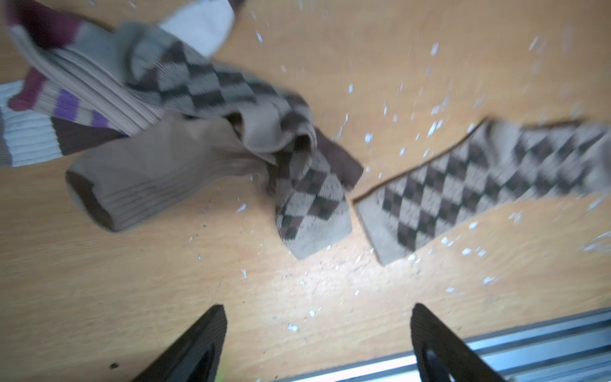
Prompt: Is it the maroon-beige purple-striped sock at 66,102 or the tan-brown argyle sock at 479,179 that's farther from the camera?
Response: tan-brown argyle sock

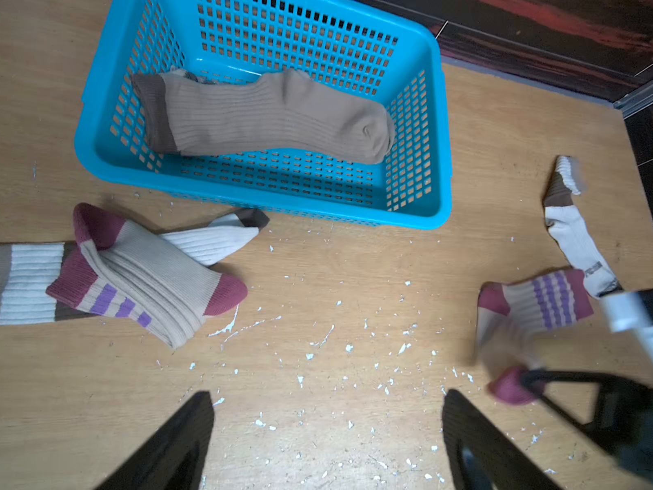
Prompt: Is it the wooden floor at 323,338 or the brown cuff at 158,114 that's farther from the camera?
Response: wooden floor

